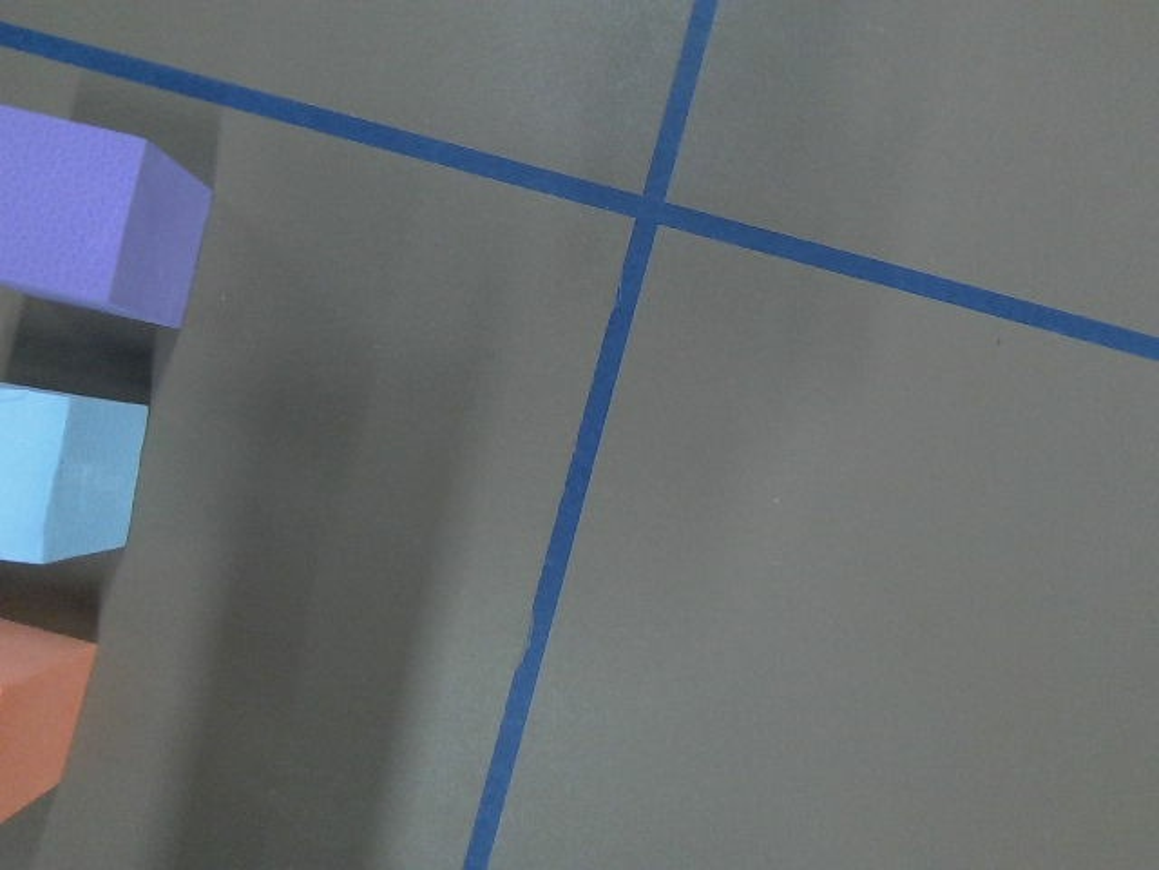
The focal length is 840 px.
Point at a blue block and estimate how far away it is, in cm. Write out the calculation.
Location: (69, 448)
Endpoints: (49, 561), (74, 396)
Apparent size = sqrt((74 - 49)^2 + (561 - 396)^2) = 167 px
Real size ≈ 5.8 cm
Distance from the camera = focal length * real size / apparent size = 840 * 5.8 / 167 = 29.2 cm
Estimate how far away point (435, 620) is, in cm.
35.9
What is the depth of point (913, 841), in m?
0.368
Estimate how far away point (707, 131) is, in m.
0.368
